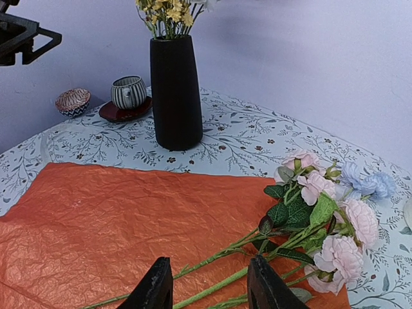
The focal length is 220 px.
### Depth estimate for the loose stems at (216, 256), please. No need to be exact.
0.23 m.

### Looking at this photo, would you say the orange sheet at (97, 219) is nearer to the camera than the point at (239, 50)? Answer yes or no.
Yes.

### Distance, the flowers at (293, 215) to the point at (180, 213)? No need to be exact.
0.16 m.

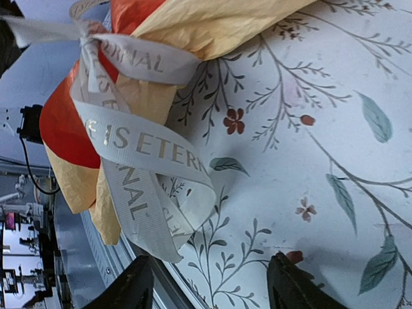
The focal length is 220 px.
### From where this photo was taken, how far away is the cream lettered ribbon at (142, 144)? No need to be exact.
0.09 m.

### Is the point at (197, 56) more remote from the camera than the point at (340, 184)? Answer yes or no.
Yes.

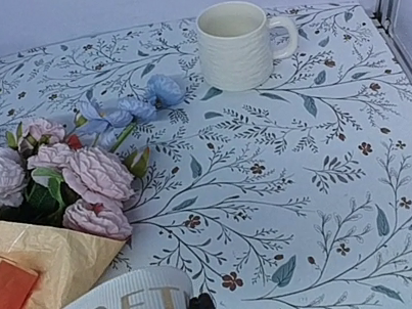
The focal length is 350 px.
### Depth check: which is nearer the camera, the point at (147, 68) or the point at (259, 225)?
The point at (259, 225).

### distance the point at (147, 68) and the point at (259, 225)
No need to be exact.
0.30 m.

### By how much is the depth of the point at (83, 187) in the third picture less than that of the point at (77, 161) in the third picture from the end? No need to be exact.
0.10 m.

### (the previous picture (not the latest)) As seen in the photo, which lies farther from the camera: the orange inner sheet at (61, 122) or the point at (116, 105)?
The orange inner sheet at (61, 122).

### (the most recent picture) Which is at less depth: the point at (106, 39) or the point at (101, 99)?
The point at (101, 99).

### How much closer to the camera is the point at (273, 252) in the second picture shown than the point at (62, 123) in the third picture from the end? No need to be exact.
0.44 m.

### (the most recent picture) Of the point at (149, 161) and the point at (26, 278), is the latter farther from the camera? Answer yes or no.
No.

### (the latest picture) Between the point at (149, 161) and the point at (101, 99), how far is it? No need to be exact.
0.15 m.

